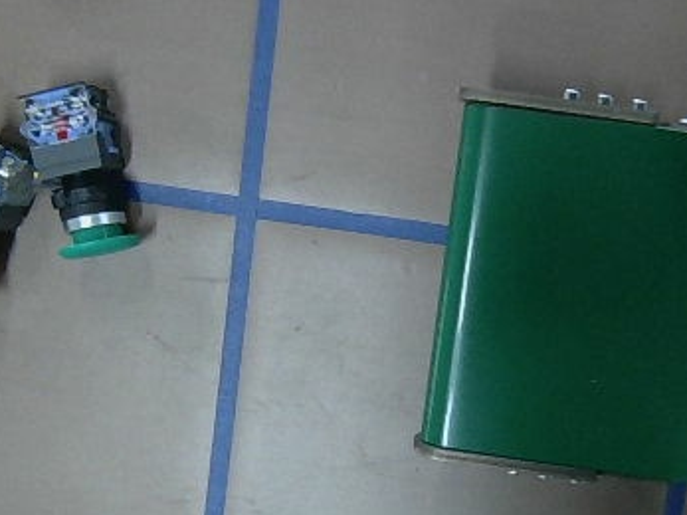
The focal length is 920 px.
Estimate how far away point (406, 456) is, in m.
0.48
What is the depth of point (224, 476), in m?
0.48
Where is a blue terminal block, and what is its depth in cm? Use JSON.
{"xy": [72, 133], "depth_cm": 42.3}
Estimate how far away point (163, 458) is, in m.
0.48
